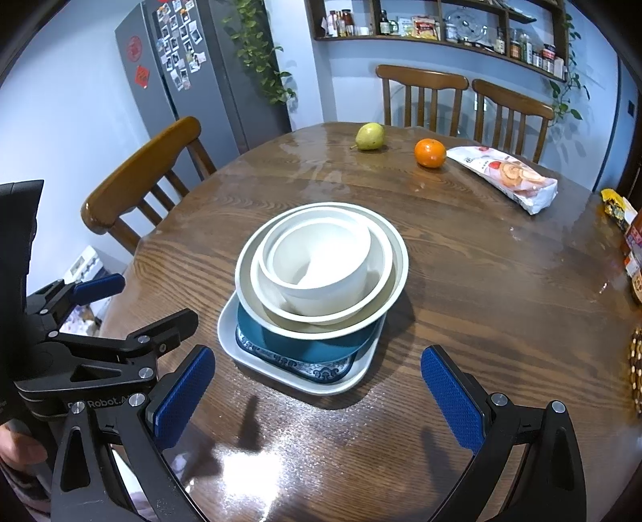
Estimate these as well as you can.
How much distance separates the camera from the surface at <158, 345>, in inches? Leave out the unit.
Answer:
4.2
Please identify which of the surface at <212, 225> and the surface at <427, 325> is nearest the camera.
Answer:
surface at <427, 325>
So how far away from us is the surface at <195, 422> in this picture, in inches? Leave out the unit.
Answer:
7.3
